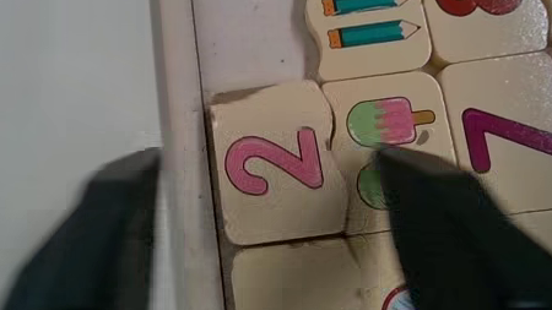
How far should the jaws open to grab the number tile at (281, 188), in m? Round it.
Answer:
About 0.03 m
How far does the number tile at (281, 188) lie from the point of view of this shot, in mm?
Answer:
About 110 mm
